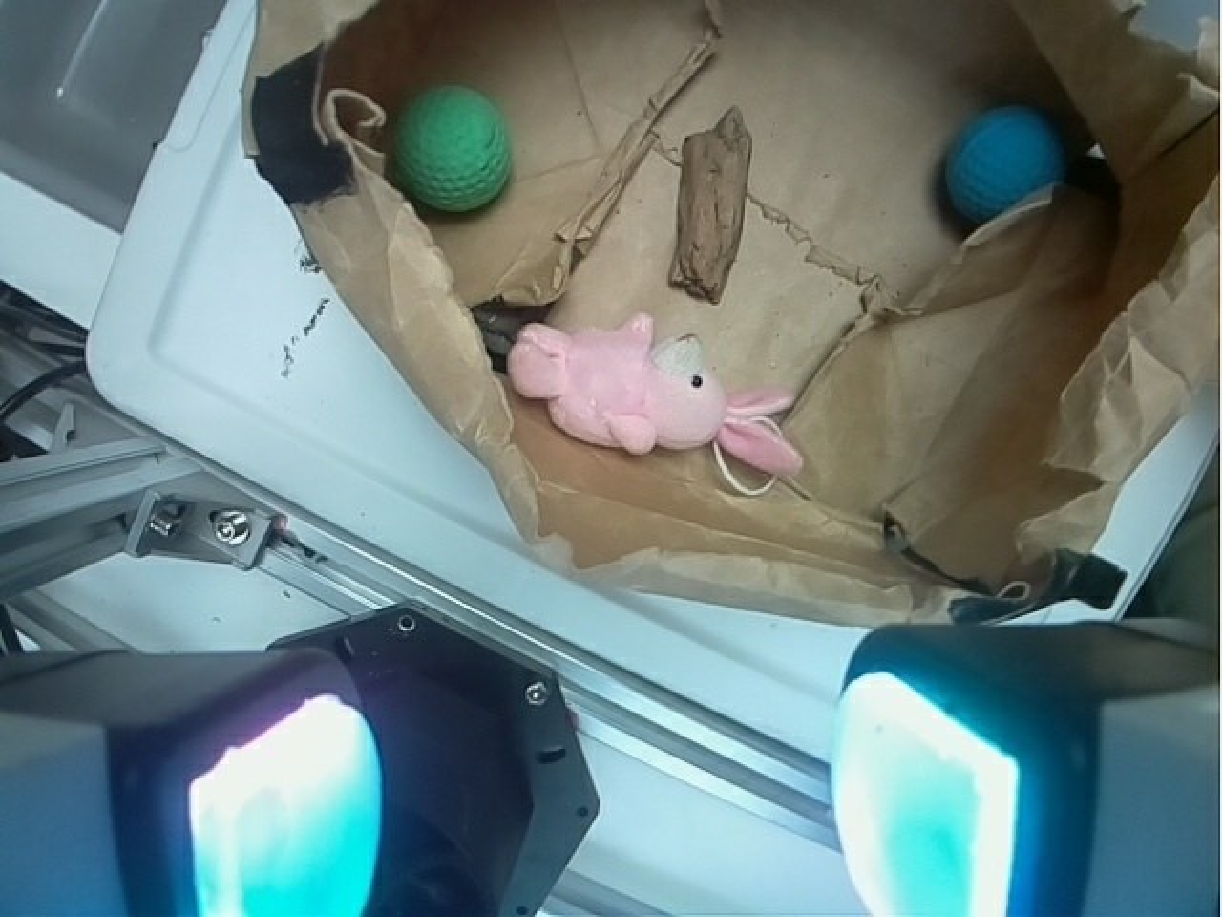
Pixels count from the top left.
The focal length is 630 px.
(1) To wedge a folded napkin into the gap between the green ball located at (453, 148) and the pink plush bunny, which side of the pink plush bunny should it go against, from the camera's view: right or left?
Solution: left
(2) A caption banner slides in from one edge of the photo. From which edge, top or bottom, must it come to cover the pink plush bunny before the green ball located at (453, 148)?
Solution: bottom
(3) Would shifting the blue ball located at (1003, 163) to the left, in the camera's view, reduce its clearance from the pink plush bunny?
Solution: yes
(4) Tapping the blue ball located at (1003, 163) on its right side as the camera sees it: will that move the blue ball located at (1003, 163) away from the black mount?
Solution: no
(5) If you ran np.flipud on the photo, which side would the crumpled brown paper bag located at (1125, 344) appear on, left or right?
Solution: right
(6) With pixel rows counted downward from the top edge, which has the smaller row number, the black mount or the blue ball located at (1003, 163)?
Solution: the blue ball
